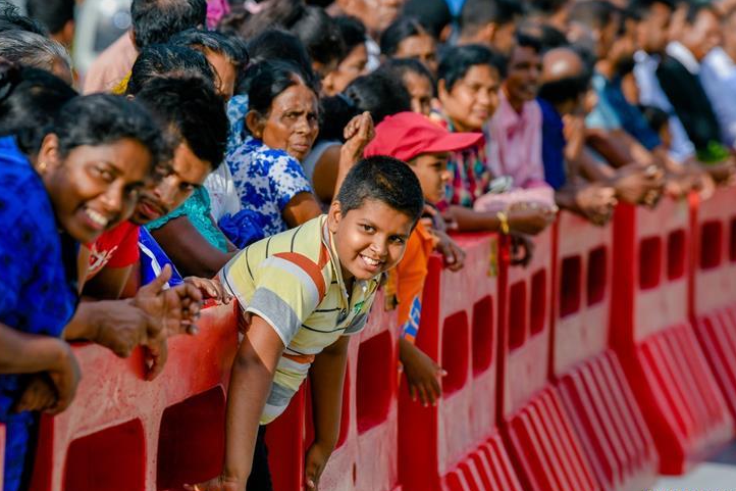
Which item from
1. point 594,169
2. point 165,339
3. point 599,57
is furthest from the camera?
point 599,57

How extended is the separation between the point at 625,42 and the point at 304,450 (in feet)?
23.9

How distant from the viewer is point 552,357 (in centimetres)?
822

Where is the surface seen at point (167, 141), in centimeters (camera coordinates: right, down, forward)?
(-44, -23, 371)

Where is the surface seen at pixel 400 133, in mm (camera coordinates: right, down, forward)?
(119, -414, 6219)

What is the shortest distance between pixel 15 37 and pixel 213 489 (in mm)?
1627

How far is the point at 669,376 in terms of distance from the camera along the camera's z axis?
9570mm

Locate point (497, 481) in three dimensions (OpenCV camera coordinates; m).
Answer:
(0.53, 0.96, 6.90)

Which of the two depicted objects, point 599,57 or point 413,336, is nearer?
point 413,336

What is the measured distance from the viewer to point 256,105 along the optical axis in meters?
5.79

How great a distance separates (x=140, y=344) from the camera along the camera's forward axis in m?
3.90

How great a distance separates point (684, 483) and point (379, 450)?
3.51 meters

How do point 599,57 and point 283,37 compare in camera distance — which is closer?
point 283,37

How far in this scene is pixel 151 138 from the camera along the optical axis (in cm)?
360

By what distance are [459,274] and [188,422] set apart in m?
2.13

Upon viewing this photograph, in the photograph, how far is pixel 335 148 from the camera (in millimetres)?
6194

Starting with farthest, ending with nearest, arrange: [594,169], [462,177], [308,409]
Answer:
[594,169]
[462,177]
[308,409]

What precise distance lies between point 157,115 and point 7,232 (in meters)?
0.83

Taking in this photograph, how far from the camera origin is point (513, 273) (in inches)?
297

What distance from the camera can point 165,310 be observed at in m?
3.99

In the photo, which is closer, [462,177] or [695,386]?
[462,177]

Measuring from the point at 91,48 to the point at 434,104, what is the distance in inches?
697

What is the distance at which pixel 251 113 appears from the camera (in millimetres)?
5791
